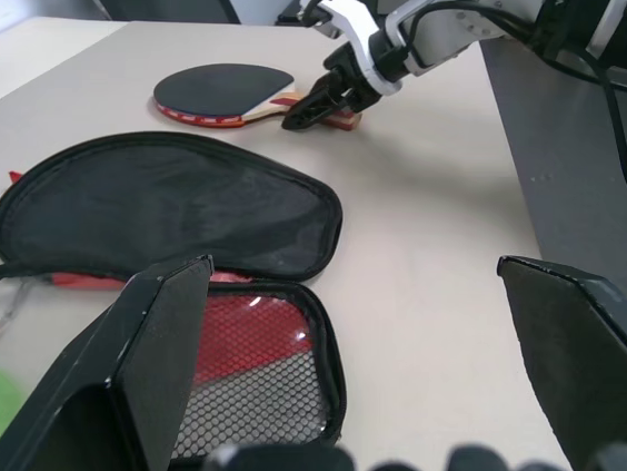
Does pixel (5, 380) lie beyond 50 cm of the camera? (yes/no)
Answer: no
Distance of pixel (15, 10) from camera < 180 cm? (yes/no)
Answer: yes
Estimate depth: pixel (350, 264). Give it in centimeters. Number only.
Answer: 29.9
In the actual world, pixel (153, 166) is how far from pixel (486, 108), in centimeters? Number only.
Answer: 33.7
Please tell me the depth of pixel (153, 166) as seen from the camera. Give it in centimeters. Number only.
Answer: 39.0
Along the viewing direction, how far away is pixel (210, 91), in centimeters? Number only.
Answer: 50.7
